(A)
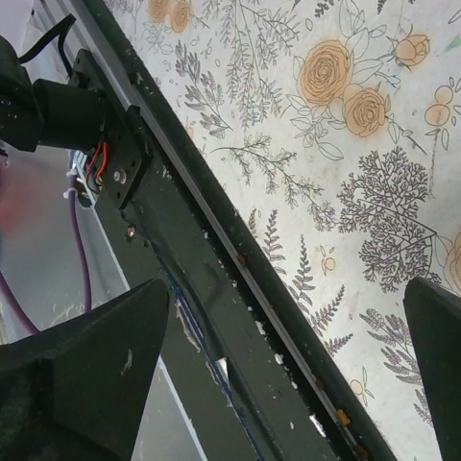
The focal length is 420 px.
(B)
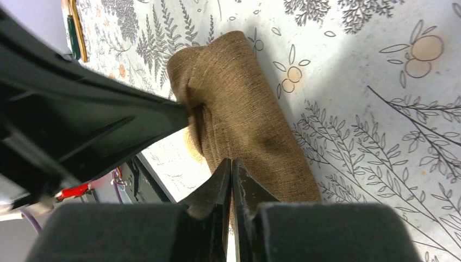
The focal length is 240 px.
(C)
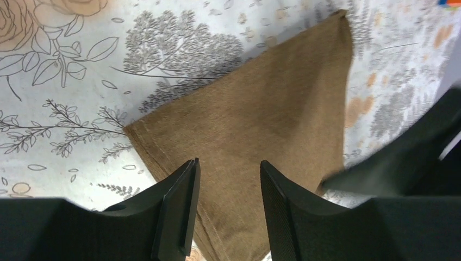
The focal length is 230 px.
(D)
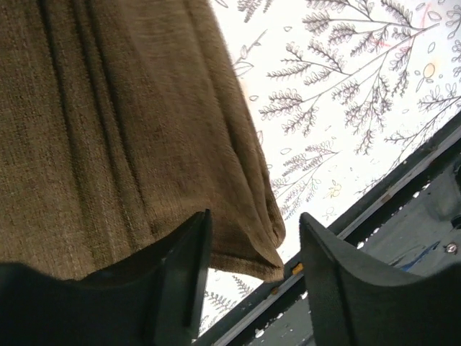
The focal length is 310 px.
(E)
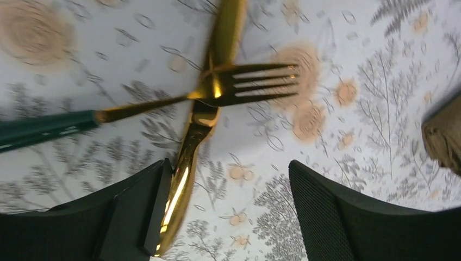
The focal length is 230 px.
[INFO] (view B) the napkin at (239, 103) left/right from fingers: 0.2 inches to the right
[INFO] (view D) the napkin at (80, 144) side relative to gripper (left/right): left
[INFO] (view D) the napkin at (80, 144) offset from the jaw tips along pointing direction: 0.4 inches
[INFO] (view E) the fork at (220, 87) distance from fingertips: 1.9 inches
